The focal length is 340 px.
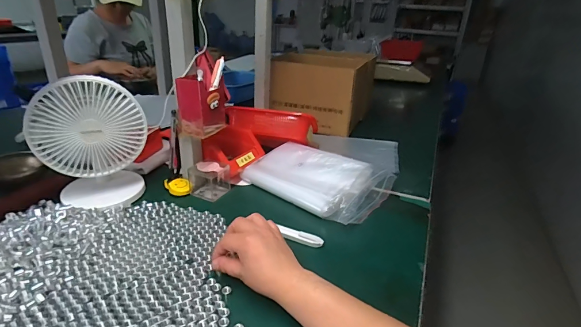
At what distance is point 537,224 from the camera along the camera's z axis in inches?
72.93

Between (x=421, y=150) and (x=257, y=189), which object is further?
(x=421, y=150)

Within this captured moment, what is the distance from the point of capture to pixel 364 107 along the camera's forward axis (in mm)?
1117

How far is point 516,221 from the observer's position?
2.006m

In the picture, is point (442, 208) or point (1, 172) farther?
point (442, 208)

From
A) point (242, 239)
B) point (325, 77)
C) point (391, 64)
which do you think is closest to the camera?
point (242, 239)

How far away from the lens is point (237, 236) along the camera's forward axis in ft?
1.423

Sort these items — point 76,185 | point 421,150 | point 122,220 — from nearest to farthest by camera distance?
point 122,220, point 76,185, point 421,150

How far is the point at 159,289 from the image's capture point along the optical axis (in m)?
0.428

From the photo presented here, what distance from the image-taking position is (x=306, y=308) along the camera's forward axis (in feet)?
1.192

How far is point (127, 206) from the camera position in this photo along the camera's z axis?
0.585m

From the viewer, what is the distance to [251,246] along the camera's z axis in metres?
0.417

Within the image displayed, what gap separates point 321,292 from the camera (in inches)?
14.42

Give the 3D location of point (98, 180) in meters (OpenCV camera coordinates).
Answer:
(-0.363, 0.032, 0.643)

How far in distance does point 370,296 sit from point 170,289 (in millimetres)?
256

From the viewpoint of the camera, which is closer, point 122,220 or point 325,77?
point 122,220

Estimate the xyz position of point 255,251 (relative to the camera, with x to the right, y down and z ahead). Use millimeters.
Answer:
(-42, 107, 412)

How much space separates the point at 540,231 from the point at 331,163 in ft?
5.586

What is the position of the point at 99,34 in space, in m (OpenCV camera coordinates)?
(-0.777, -0.522, 1.383)

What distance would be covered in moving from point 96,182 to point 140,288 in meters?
0.304

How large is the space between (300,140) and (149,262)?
0.412 metres

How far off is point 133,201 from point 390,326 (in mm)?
474

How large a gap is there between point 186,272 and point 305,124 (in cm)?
43.0
